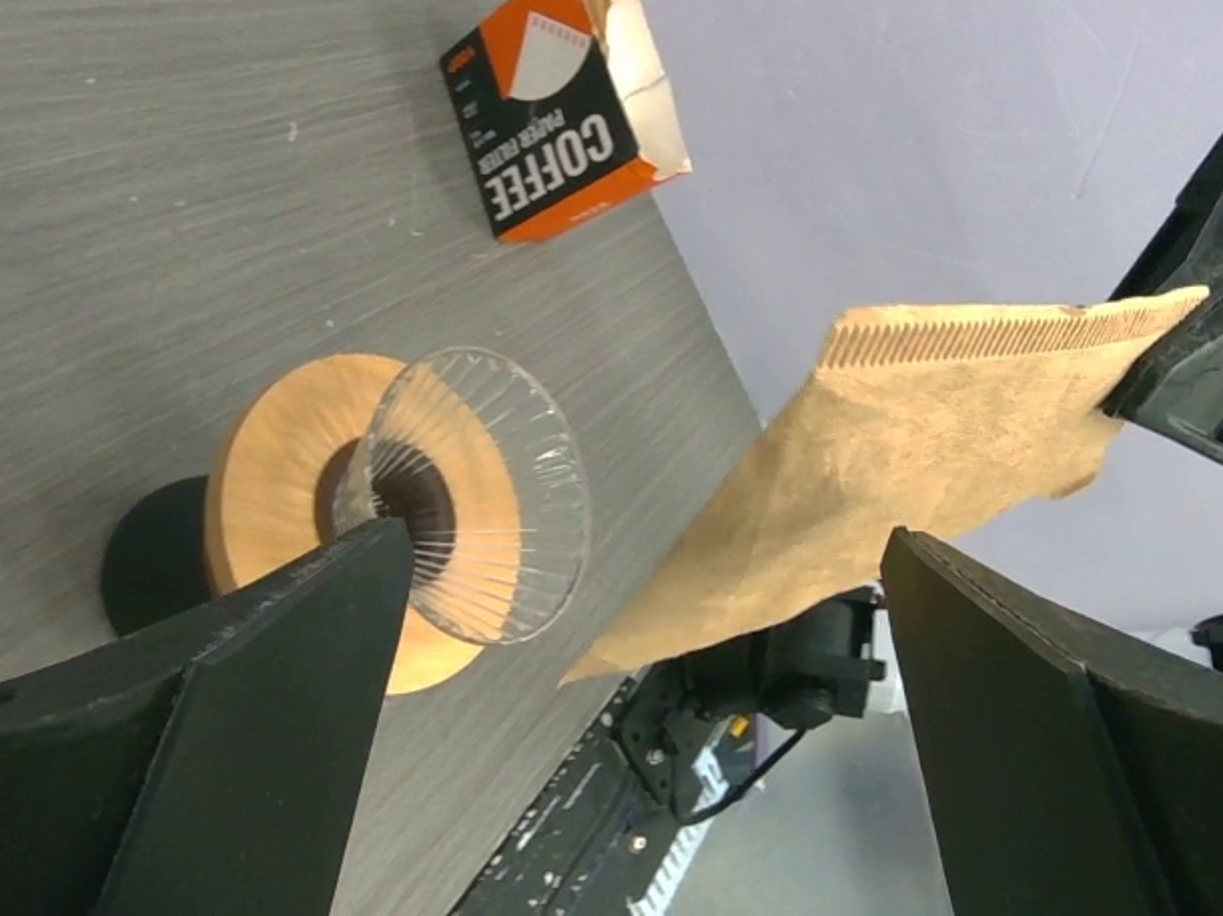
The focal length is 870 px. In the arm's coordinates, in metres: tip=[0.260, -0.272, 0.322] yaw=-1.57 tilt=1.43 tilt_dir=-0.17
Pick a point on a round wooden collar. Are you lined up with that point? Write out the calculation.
Round wooden collar: pixel (291, 439)
Where the gripper would land if lowered vertically: (38, 728)
Error right in the image ~ 0.008 m
Error up in the image ~ 0.077 m
Image right, in the arm's axes = (cos(yaw), sin(yaw)) = (cos(-1.57), sin(-1.57)) = (0.001, -1.000)
Image up, in the arm's axes = (-sin(yaw), cos(yaw)) = (1.000, 0.001)
Move = error right * image right + error up * image up = 0.008 * (0.001, -1.000) + 0.077 * (1.000, 0.001) = (0.077, -0.008) m
Goal = tip + move = (0.260, -0.272) + (0.077, -0.008) = (0.337, -0.280) m
Length of the move = sqrt(0.077**2 + (-0.008)**2) = 0.077 m
Lined up (within 0.02 m)? 0.077 >= 0.02, so no
